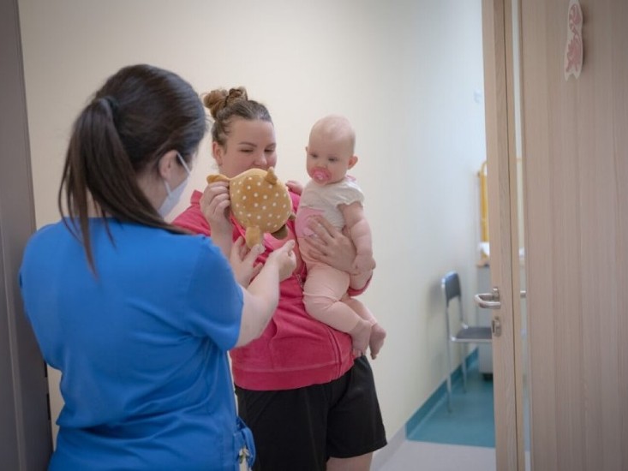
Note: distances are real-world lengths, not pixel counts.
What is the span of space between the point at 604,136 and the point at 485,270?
11.0 ft

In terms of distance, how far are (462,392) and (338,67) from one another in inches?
102

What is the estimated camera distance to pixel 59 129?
4.76 ft

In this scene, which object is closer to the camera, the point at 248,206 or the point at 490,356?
the point at 248,206

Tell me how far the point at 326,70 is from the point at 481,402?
8.16ft

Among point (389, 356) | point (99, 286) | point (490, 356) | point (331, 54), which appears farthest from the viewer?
point (490, 356)

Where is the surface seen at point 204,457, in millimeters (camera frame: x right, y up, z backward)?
(-172, -349, -1061)

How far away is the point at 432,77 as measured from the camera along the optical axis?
13.6 ft

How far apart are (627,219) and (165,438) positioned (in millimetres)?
1046

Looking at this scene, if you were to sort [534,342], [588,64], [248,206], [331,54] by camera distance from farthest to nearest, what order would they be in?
[331,54], [534,342], [588,64], [248,206]

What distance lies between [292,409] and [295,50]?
4.78ft

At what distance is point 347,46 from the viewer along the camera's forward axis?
9.78 feet

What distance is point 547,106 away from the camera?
69.7 inches

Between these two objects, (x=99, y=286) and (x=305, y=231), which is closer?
(x=99, y=286)

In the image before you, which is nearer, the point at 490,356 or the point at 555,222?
the point at 555,222

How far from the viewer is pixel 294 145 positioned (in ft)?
8.14

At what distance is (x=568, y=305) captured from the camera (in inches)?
68.1

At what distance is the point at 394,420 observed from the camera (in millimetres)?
3442

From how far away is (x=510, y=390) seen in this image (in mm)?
2086

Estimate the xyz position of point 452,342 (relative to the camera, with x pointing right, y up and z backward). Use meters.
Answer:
(0.96, -0.74, -4.68)

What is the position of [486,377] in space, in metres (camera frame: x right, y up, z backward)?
(1.22, -1.01, -4.82)

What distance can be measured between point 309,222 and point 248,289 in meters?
0.45

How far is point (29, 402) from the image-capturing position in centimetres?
117
